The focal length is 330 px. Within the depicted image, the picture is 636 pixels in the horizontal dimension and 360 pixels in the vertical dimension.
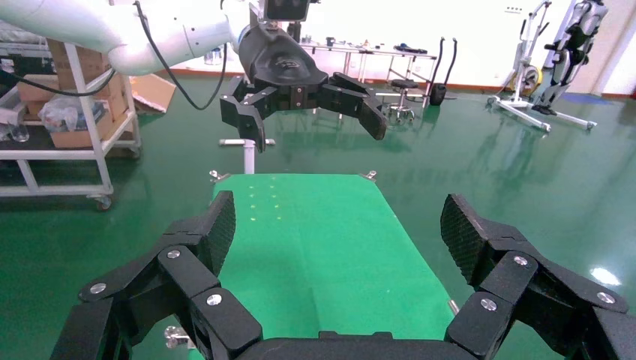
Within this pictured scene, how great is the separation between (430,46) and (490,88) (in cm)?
132.9

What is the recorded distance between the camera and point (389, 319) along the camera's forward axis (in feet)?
2.374

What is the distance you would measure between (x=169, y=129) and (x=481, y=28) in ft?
14.217

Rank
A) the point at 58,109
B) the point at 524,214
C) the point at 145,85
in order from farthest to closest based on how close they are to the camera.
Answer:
the point at 145,85 → the point at 524,214 → the point at 58,109

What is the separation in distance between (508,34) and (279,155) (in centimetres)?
401.6

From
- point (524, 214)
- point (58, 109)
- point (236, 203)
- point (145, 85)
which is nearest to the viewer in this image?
point (236, 203)

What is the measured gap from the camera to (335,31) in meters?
4.319

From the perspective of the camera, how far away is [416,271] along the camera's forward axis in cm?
85.8

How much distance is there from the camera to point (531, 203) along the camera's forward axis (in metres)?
2.621

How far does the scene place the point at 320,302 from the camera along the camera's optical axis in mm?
751

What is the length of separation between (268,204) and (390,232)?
397 mm

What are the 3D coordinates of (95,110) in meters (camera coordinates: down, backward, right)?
(-0.393, -1.743, -1.207)

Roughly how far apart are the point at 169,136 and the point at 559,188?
3.428m

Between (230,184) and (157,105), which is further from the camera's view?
(157,105)

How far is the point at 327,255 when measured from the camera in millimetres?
885

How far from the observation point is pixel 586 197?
2732 millimetres

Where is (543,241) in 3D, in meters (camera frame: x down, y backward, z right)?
(0.394, -2.224, 1.531)

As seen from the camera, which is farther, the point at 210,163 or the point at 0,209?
the point at 210,163

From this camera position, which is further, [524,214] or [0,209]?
[524,214]

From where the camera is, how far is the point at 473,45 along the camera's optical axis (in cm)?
471.0

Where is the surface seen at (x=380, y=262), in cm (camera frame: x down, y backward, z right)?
(21.0, -87.6, 16.2)

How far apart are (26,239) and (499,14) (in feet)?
18.251

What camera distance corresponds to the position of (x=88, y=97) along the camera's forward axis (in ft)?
5.251
